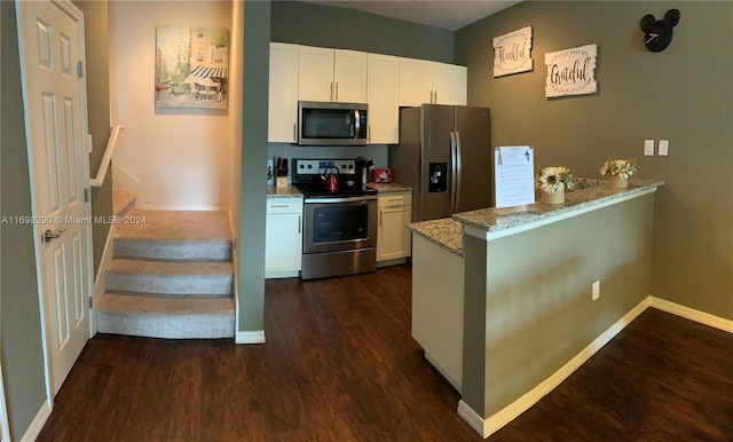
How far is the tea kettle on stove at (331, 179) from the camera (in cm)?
487.1
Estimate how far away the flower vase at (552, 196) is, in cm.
249.6
